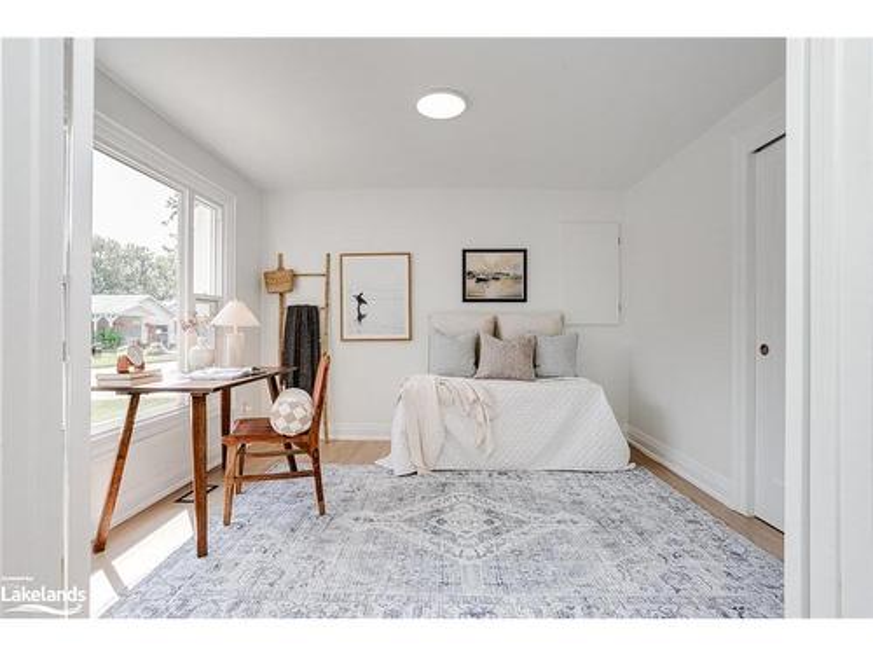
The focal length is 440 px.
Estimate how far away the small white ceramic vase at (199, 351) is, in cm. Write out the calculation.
Opposite edges: (199, 337), (199, 369)
Actual size ≈ 19.8 cm
Size in the image = 369 - 337 = 32 px
Distance = focal length * actual size / size in the image = 440 * 19.8 / 32 = 272.2 cm
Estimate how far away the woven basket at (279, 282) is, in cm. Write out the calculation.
Opposite edges: (263, 281), (295, 281)
Actual size ≈ 30.4 cm
Size in the image = 295 - 263 = 32 px
Distance = focal length * actual size / size in the image = 440 * 30.4 / 32 = 418.0 cm
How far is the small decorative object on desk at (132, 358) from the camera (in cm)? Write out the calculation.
Opposite edges: (131, 344), (131, 373)
Actual size ≈ 14.8 cm
Size in the image = 373 - 344 = 29 px
Distance = focal length * actual size / size in the image = 440 * 14.8 / 29 = 224.6 cm
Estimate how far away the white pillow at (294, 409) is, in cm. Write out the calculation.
Opposite edges: (291, 388), (291, 436)
Actual size ≈ 25.8 cm
Size in the image = 436 - 388 = 48 px
Distance = focal length * actual size / size in the image = 440 * 25.8 / 48 = 236.5 cm
